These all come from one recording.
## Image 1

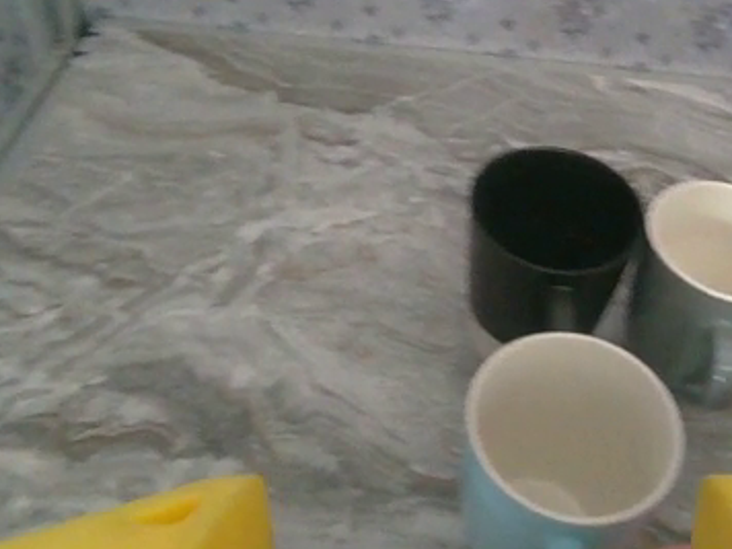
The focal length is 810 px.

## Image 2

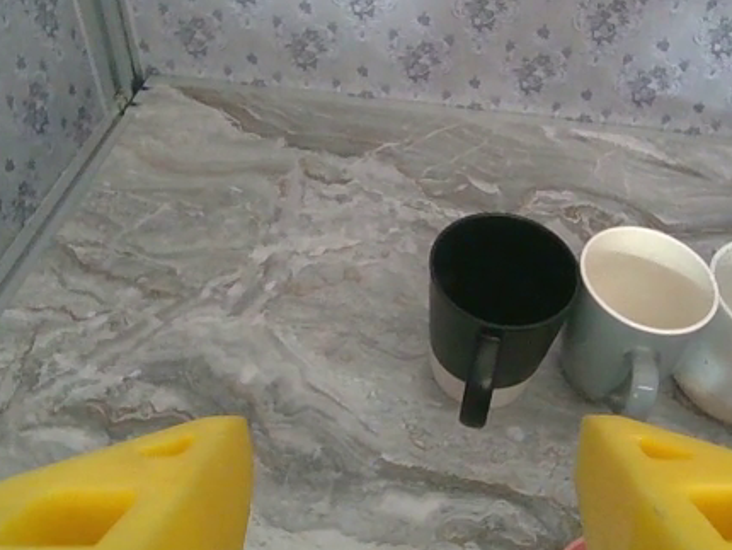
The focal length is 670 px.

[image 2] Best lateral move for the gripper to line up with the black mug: right.
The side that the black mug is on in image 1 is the right.
